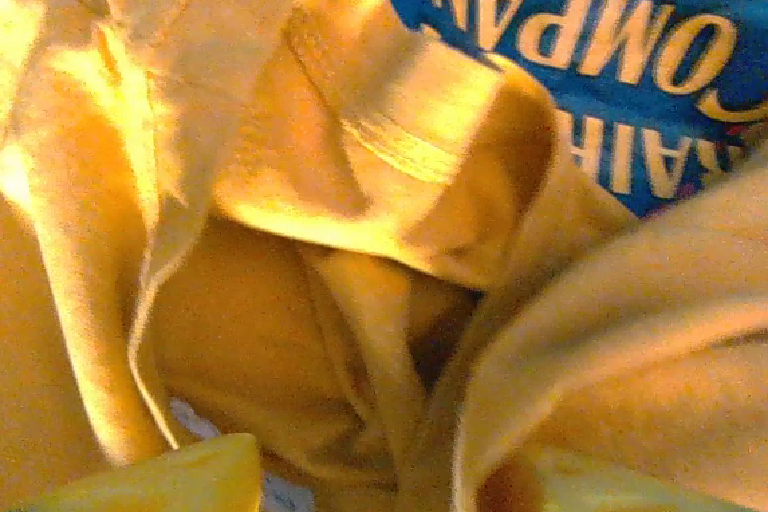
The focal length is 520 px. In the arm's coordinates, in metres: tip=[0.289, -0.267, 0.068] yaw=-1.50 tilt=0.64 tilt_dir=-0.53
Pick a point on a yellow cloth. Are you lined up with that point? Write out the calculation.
Yellow cloth: at (272, 193)
Spot straight below the gripper: (312, 412)
Error right in the picture ~ -0.016 m
Error up in the picture ~ 0.052 m
Picture right, in the arm's axes = (cos(yaw), sin(yaw)) = (cos(-1.50), sin(-1.50)) = (0.071, -0.997)
Picture up, in the arm's axes = (-sin(yaw), cos(yaw)) = (0.997, 0.071)
Move = error right * picture right + error up * picture up = -0.016 * (0.071, -0.997) + 0.052 * (0.997, 0.071) = (0.051, 0.020) m
New position = tip + move = (0.289, -0.267) + (0.051, 0.020) = (0.340, -0.247) m
Distance to move = sqrt(0.051**2 + 0.020**2) = 0.055 m
Lined up (within 0.02 m)? 0.055 >= 0.02, so no
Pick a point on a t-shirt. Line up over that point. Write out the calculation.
T-shirt: at (662, 52)
Spot straight below the gripper: (312, 412)
Error right in the picture ~ 0.092 m
Error up in the picture ~ 0.100 m
Picture right, in the arm's axes = (cos(yaw), sin(yaw)) = (cos(-1.50), sin(-1.50)) = (0.071, -0.997)
Picture up, in the arm's axes = (-sin(yaw), cos(yaw)) = (0.997, 0.071)
Move = error right * picture right + error up * picture up = 0.092 * (0.071, -0.997) + 0.100 * (0.997, 0.071) = (0.106, -0.085) m
New position = tip + move = (0.289, -0.267) + (0.106, -0.085) = (0.395, -0.352) m
Distance to move = sqrt(0.106**2 + (-0.085)**2) = 0.136 m
Lined up to begin with (within 0.02 m)? 0.136 >= 0.02, so no
